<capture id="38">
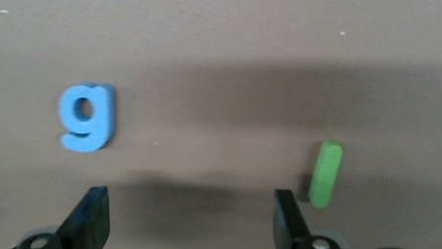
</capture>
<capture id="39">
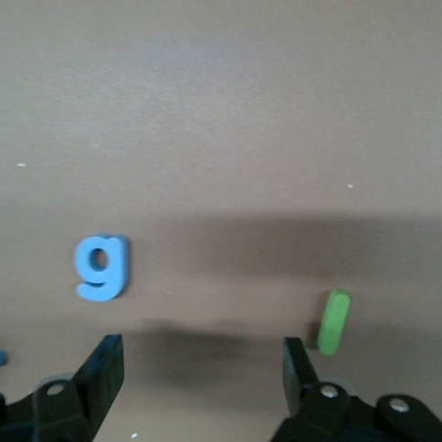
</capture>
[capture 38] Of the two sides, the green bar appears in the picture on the right.
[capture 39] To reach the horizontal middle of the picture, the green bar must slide left.
